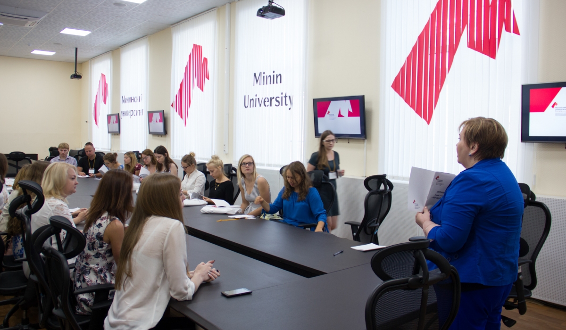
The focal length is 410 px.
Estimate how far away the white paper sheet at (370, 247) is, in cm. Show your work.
Opposite edges: (350, 248), (385, 246)
Actual size ≈ 23.3 cm
Size in pixels = √((385 − 350)² + (248 − 246)²) = 35 px
Depth = focal length × actual size ÷ size in pixels = 410 × 23.3 ÷ 35 = 272.9 cm
